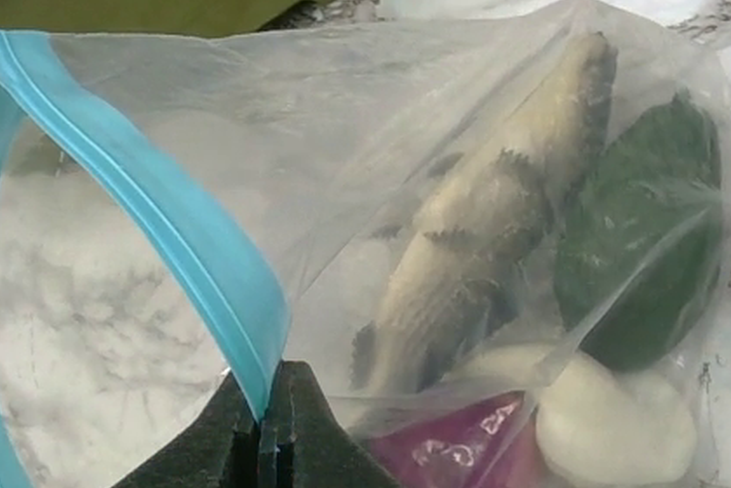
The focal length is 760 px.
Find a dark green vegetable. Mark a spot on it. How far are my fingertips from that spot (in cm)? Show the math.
Where the fingertips would meet: pixel (271, 374), depth: about 14.9 cm
Dark green vegetable: pixel (641, 241), depth: about 27.1 cm
Forward = object depth - fingertip depth = 27.1 - 14.9 = 12.2 cm
Right of the fingertips: about 12.7 cm
Down from the fingertips: about -3.2 cm
Straight-line distance = sqrt(forward^2 + right^2 + down^2) = sqrt(12.2^2 + 12.7^2 + (-3.2)^2) = 17.9 cm
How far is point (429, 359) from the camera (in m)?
0.266
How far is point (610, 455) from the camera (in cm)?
26.8
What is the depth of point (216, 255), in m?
0.133
